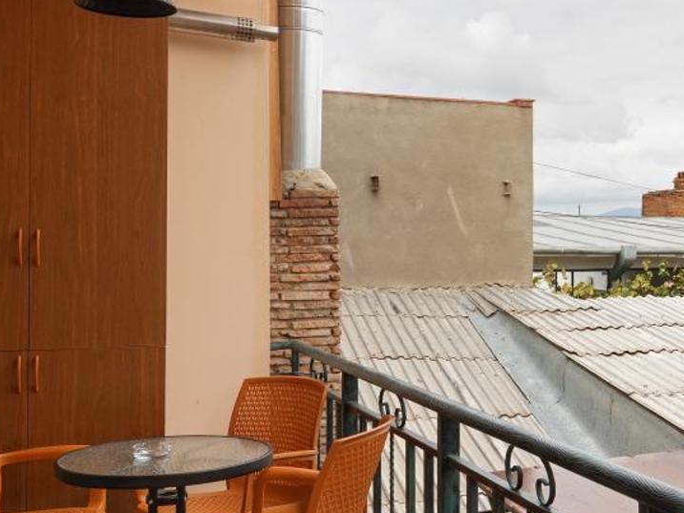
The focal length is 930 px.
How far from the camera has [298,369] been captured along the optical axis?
455 cm

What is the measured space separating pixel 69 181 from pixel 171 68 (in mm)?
755

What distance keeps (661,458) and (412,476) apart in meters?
2.61

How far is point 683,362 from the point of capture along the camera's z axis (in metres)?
6.36

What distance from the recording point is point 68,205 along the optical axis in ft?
12.7

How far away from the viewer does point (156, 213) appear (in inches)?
154

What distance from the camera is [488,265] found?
30.9 feet

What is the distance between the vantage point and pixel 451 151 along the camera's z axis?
9543 millimetres

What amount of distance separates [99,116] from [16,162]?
1.13 feet

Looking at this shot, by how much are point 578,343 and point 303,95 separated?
9.66 ft

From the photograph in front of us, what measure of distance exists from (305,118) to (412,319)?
313 cm

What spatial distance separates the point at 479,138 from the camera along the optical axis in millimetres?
9630

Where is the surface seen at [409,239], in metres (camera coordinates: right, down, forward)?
(0.71, -0.17, 9.33)

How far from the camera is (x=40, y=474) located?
3.89 m

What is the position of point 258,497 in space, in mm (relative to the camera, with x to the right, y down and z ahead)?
(-237, 756, 3055)

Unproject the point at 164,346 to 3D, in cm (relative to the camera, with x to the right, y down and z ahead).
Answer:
(-67, 36, 396)

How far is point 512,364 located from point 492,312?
1097 millimetres

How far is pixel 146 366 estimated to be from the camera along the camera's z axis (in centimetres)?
393

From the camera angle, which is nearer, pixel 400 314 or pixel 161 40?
pixel 161 40
